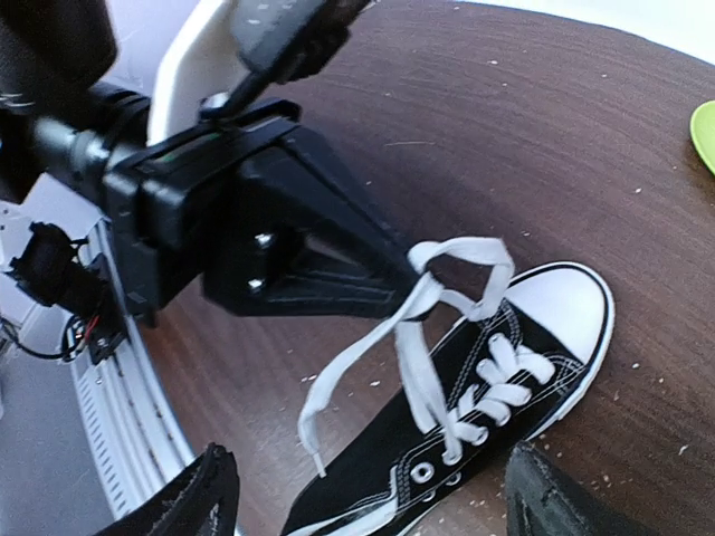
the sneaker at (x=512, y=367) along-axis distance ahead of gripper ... 8.7 centimeters.
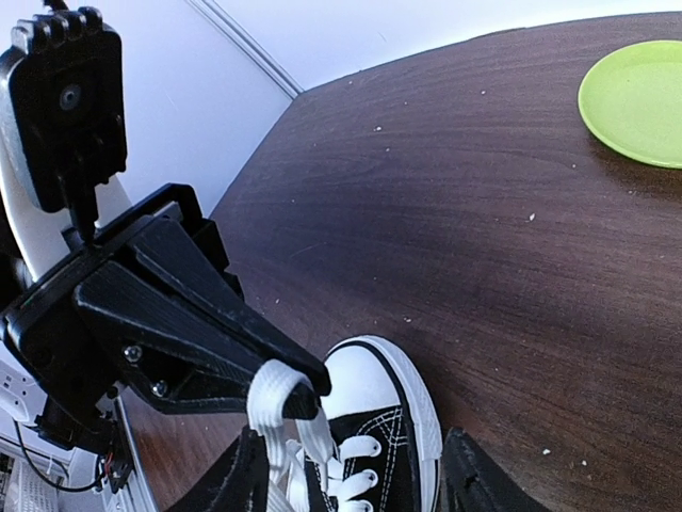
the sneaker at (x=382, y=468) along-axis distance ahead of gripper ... 3.9 centimeters.
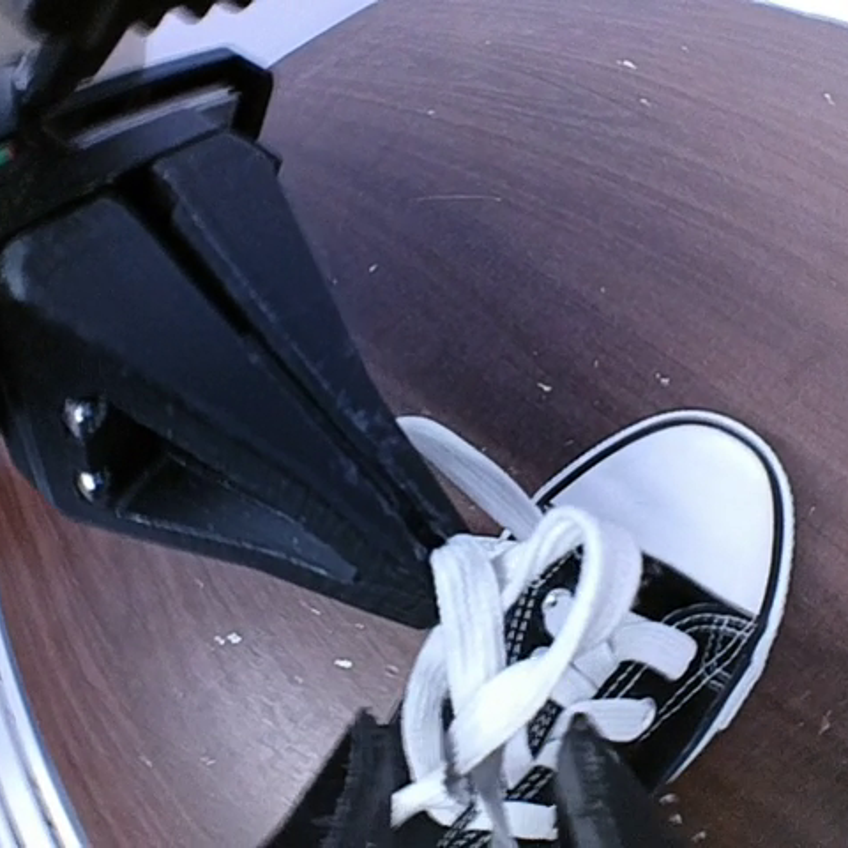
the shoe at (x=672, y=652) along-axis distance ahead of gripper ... 3.6 centimeters.
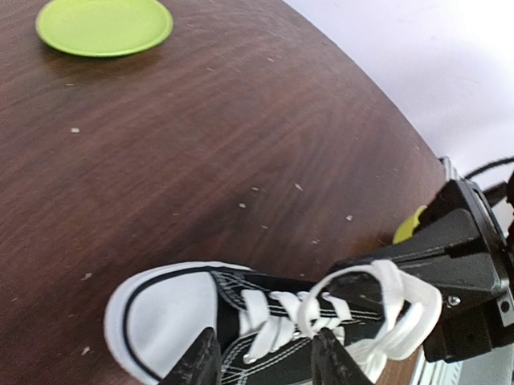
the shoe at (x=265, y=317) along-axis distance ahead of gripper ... 3.7 centimeters.
